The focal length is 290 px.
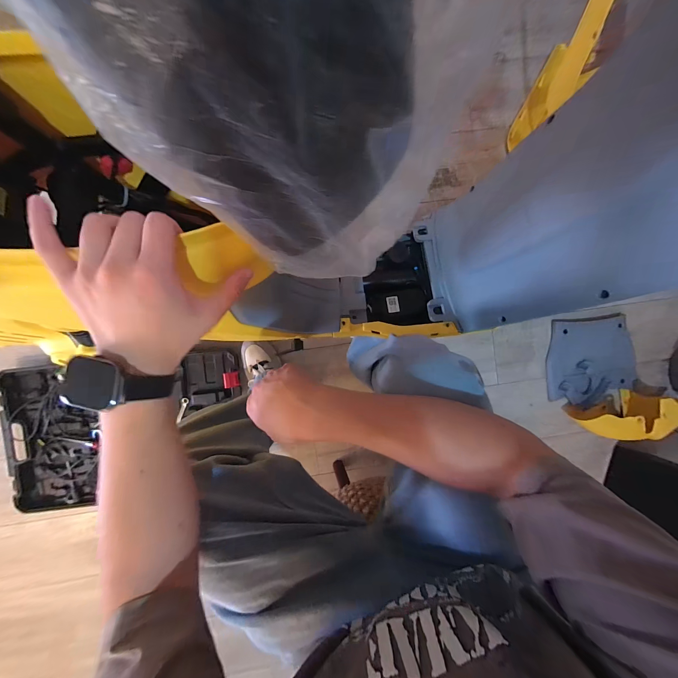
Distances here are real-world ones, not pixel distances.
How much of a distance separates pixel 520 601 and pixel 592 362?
0.92m

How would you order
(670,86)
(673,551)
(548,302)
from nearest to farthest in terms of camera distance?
1. (673,551)
2. (670,86)
3. (548,302)

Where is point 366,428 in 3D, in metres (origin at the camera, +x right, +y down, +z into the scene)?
(0.028, 0.090, 0.290)

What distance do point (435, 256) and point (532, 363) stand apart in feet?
2.02

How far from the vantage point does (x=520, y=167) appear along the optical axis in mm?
467

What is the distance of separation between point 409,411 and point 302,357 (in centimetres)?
67.1

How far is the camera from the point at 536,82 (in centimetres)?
87.0

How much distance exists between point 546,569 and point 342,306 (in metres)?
0.48

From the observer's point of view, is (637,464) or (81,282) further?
(637,464)

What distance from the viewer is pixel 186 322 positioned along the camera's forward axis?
24.8 cm

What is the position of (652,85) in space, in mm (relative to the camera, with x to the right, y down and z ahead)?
(318, -257, 291)

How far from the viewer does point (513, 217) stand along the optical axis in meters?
0.48

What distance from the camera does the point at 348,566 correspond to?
0.43 metres

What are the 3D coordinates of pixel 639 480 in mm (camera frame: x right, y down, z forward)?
(878, 413, 836)

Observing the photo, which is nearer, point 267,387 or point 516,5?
point 267,387

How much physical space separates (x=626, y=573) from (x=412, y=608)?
7.28 inches

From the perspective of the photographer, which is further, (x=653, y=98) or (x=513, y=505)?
(x=653, y=98)

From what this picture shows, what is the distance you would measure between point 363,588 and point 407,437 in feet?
0.95

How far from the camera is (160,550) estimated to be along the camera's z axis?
10.61 inches

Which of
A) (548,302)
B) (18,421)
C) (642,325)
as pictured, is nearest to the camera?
(548,302)

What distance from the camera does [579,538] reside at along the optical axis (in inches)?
8.78

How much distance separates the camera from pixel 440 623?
0.26m

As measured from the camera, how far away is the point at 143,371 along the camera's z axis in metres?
0.24
